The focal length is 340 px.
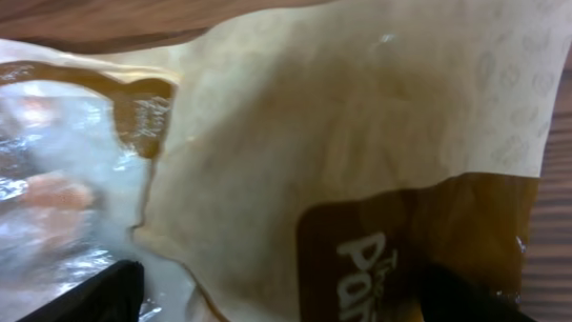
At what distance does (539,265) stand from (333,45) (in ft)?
0.260

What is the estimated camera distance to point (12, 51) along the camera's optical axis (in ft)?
0.352

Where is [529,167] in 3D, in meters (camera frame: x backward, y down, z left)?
(-0.086, 0.002, -0.061)

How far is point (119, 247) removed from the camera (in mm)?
102

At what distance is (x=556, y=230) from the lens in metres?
0.087

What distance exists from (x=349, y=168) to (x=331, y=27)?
0.122ft

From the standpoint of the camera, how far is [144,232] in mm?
98

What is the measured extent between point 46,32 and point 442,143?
0.127 metres

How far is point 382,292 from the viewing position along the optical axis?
92 millimetres

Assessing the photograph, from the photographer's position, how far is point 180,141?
0.096 metres

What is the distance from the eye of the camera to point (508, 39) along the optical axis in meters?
0.081

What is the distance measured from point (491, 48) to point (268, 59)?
5.6cm

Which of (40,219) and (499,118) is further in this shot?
(40,219)

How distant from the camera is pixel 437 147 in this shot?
8.7 cm

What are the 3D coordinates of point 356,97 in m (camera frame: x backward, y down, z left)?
(-0.089, -0.017, -0.018)

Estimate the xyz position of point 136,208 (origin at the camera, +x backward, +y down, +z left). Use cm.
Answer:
(-10.0, 1.4, 4.4)

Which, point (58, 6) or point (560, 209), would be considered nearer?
point (560, 209)

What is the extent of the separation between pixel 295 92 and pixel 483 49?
47 mm

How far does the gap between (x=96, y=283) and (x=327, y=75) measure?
0.245ft

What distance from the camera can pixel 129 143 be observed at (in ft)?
0.329
